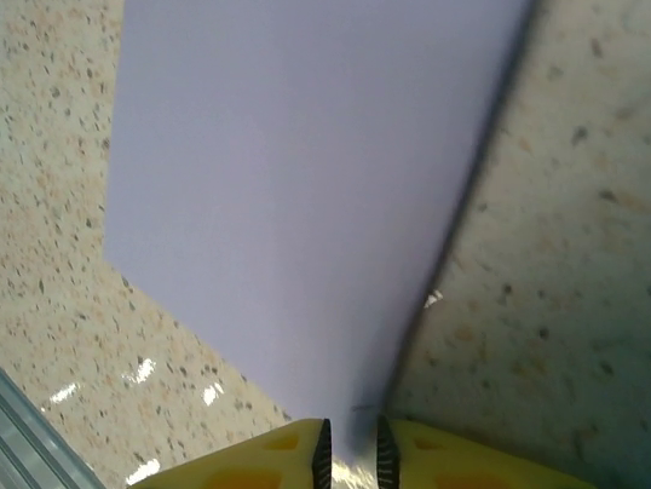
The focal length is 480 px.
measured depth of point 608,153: 62 mm
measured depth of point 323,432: 83 mm
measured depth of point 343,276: 94 mm
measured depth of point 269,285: 107 mm
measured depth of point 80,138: 144 mm
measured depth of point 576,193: 66 mm
